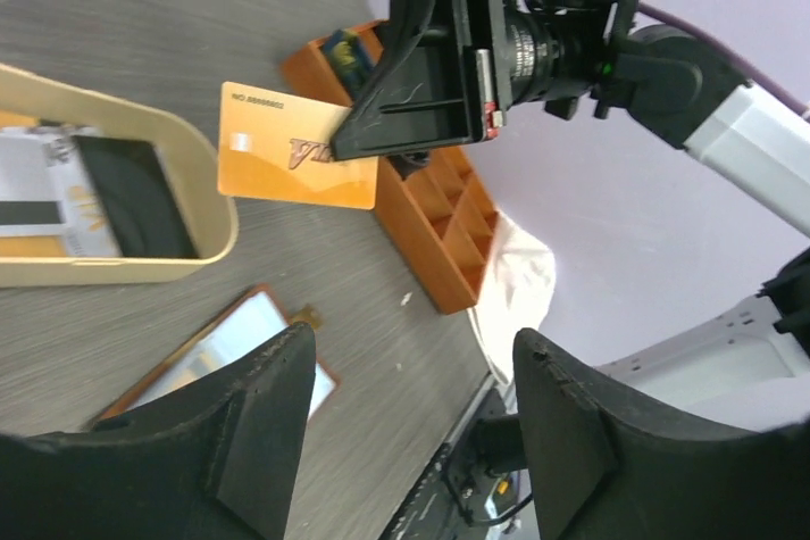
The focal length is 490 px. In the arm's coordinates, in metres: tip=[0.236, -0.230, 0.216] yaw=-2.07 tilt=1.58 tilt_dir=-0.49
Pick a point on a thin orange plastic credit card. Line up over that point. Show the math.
Thin orange plastic credit card: at (277, 165)
Spot straight below the gripper: (78, 468)
Gap right in the picture ≈ -0.019 m (measured parallel to the ground, though from here the point appears right of the landing spot)
Gap up in the picture ≈ 0.118 m
Picture right, in the arm's axes = (cos(yaw), sin(yaw)) = (cos(-2.07), sin(-2.07)) = (-0.479, -0.878)
Picture up, in the arm's axes = (-sin(yaw), cos(yaw)) = (0.878, -0.479)
Move = gap right × picture right + gap up × picture up = -0.019 × (-0.479, -0.878) + 0.118 × (0.878, -0.479) = (0.113, -0.040) m
New position = tip + move = (0.236, -0.230) + (0.113, -0.040) = (0.349, -0.270) m
Distance to move = √(0.113² + (-0.040)²) = 0.120 m
Lined up before the move (within 0.02 m)? 0.120 ≥ 0.02, so no
